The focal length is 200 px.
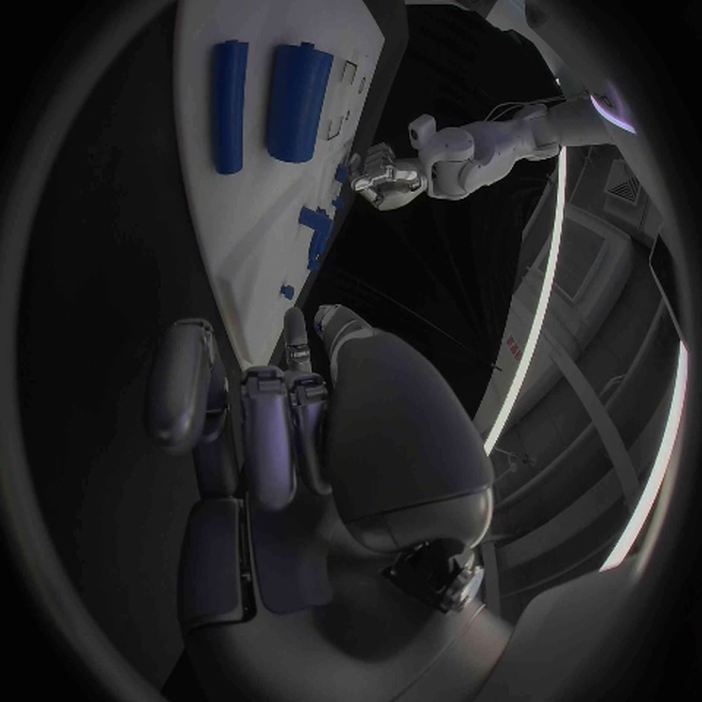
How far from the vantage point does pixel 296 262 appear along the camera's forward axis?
0.810 ft

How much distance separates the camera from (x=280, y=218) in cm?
14.2

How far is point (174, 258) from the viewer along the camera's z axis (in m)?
0.076

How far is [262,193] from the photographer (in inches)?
4.84

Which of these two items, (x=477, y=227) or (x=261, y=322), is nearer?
(x=261, y=322)

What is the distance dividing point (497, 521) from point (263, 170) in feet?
9.949

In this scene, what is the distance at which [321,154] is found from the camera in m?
0.186

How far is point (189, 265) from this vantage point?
0.295 feet

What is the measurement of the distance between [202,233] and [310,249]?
0.819 feet

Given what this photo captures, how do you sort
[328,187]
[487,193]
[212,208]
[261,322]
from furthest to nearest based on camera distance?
[487,193], [328,187], [261,322], [212,208]

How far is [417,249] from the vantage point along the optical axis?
791 mm

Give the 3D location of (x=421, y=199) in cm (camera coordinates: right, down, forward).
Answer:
(34.1, -53.4, 73.9)

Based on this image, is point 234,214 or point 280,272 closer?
point 234,214

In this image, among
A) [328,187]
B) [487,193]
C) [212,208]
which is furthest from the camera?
[487,193]

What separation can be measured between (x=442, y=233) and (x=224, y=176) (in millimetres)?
947

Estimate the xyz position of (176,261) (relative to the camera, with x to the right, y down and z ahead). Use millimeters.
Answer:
(-89, -38, 78)

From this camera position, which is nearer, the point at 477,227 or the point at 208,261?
the point at 208,261

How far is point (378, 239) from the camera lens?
0.761 m

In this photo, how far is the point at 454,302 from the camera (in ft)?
2.922

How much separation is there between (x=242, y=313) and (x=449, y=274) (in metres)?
0.960

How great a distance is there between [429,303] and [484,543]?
7.275 ft

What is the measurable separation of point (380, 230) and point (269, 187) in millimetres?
722

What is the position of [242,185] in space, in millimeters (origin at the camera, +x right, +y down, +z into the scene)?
(-65, -83, 98)
